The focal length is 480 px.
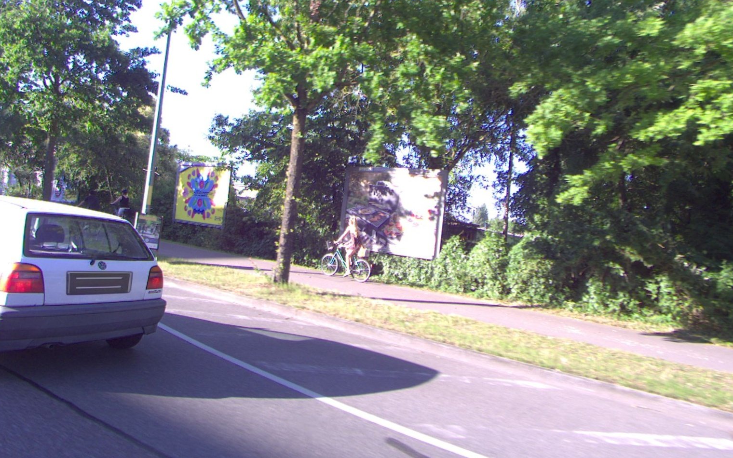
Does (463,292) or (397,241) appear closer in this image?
(463,292)

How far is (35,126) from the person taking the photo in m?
15.5

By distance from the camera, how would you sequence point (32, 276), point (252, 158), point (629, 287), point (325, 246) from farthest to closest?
point (252, 158) → point (325, 246) → point (629, 287) → point (32, 276)

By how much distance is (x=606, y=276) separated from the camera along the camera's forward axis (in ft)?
42.6

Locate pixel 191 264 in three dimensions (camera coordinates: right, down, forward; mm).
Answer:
(-4891, 953, 13059)

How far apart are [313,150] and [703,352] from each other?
12.4 m

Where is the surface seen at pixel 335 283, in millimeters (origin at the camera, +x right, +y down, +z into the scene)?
(-853, 1428, 12821)

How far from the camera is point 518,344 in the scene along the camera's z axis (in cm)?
780

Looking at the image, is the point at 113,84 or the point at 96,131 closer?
the point at 113,84

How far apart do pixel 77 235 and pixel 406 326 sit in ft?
16.7

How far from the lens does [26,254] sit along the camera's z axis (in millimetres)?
3436

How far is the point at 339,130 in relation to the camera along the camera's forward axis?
18635 mm

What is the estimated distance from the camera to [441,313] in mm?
10089

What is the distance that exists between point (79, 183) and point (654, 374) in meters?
28.9

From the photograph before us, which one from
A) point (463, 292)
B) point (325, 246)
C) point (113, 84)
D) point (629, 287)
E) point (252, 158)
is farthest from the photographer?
point (252, 158)

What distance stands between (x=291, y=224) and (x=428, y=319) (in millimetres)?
3458

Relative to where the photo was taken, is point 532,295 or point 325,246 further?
point 325,246

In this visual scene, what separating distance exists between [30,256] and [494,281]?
11.7 meters

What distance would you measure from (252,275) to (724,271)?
40.4 ft

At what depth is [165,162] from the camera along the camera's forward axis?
31288 mm

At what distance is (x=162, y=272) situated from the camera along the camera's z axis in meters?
4.22

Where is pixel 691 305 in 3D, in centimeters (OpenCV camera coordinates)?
(756, 172, 1146)

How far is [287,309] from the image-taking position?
8258 millimetres
